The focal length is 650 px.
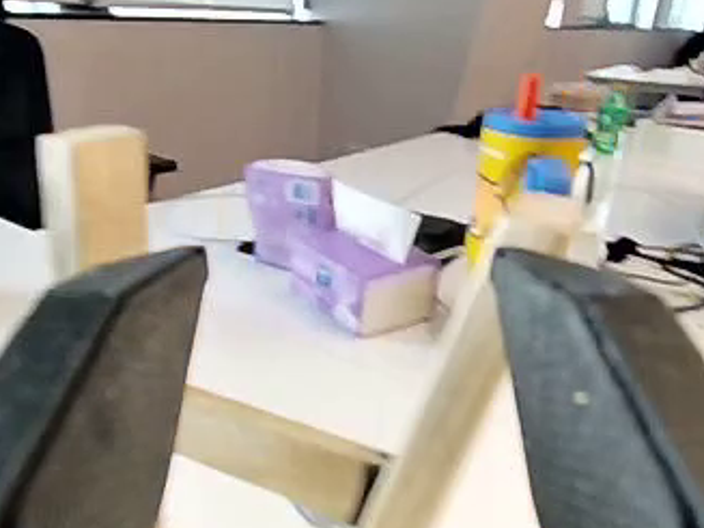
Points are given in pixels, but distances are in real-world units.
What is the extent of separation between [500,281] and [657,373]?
33 millimetres

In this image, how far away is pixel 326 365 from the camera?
1.792ft

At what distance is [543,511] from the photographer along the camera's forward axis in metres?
0.081

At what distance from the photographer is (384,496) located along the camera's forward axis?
8.03 inches

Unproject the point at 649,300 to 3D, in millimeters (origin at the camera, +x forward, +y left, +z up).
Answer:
(73, -32, -4)

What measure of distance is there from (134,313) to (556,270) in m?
0.052

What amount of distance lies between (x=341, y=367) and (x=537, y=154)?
0.235 meters

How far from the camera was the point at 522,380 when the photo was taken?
86 millimetres

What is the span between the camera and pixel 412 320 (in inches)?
24.70

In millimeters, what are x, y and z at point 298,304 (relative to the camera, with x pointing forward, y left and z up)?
(655, 54, -41)

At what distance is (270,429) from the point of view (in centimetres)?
23.2

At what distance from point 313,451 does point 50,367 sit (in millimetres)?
176

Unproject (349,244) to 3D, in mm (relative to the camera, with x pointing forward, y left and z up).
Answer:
(638, 2, 19)

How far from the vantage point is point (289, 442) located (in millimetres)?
229

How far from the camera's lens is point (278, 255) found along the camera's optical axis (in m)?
0.719

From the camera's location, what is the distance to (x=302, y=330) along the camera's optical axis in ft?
1.973
